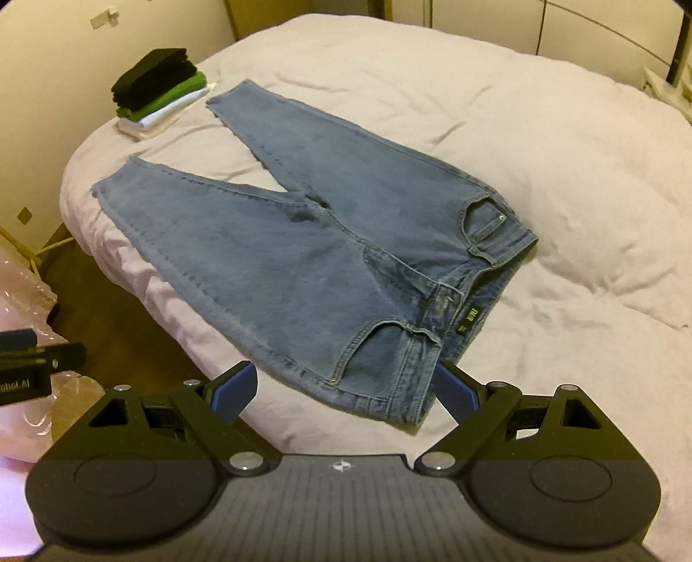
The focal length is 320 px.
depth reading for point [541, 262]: 0.439 metres
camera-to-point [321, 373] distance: 0.384 metres
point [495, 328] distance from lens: 0.407 metres
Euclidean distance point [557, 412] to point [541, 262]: 0.455 metres
